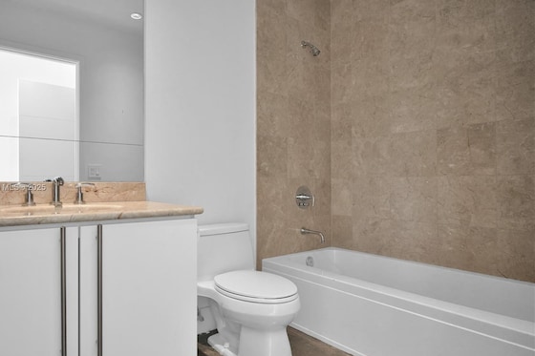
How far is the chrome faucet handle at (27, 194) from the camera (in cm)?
160.8
